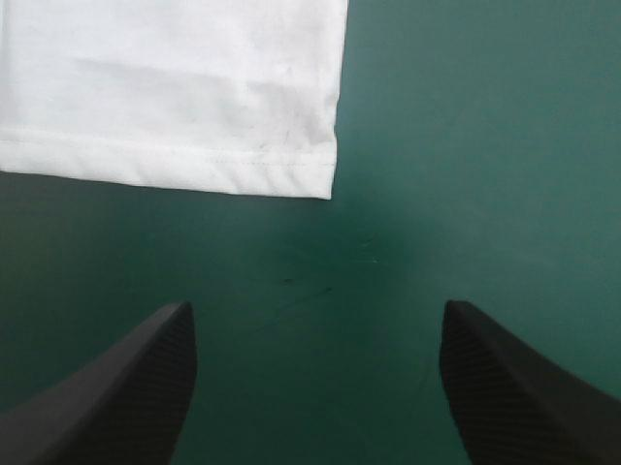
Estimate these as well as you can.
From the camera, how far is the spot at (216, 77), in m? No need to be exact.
roughly 0.22 m

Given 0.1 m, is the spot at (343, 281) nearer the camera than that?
no

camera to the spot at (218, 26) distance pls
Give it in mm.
roughly 217 mm

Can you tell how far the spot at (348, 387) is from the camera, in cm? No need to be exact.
roughly 23 cm

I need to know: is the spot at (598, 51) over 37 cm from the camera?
no

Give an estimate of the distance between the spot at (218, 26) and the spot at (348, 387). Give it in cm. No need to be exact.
roughly 18 cm

